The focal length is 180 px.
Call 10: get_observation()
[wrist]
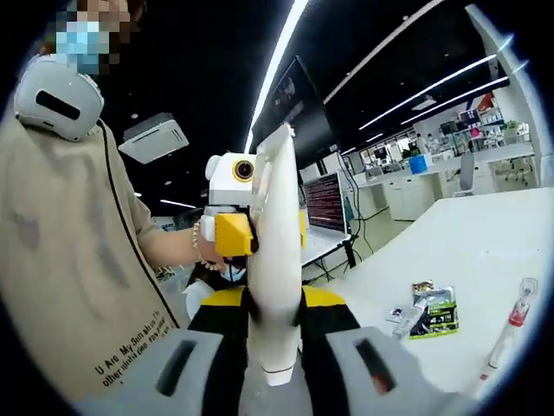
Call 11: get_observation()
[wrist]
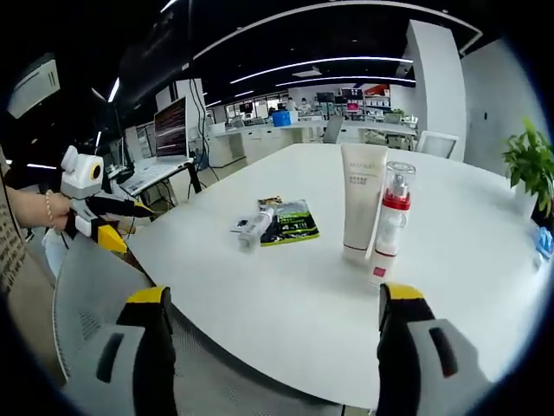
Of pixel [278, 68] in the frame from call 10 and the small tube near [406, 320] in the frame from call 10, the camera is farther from pixel [278, 68] in the frame from call 10.
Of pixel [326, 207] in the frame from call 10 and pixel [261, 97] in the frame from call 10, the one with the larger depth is pixel [261, 97] in the frame from call 10.
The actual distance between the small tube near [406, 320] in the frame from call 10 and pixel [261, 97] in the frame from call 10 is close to 2.7 meters.
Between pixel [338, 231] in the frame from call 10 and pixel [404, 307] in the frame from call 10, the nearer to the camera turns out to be pixel [404, 307] in the frame from call 10.
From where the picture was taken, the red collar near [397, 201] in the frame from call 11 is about 0.2 meters away.
